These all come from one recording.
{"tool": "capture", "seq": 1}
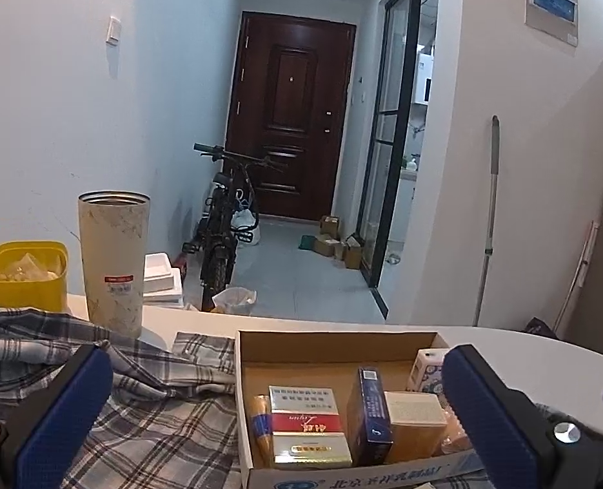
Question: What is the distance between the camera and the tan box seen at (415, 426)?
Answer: Roughly 28.1 centimeters.

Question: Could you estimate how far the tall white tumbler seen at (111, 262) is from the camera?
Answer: Somewhere near 38.0 centimeters.

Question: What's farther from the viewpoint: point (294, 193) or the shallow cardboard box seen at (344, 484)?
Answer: Point (294, 193).

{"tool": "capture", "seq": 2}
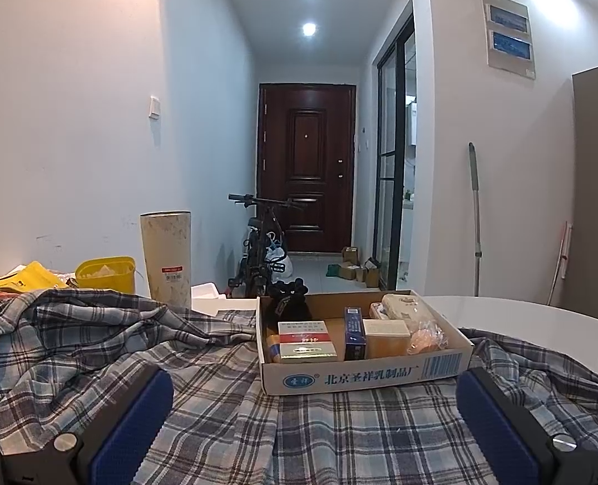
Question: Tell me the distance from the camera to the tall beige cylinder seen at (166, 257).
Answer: I'd estimate 48.1 centimeters.

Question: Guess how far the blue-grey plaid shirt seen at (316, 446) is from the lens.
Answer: It's 23.7 centimeters away.

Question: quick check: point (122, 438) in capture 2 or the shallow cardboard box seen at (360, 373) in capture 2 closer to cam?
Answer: Going with point (122, 438) in capture 2.

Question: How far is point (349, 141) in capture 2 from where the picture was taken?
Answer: Depth: 408.6 centimeters.

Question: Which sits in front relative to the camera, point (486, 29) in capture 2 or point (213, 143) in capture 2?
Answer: I'd say point (486, 29) in capture 2.

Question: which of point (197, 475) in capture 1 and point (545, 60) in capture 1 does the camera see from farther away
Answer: Looks like point (545, 60) in capture 1.

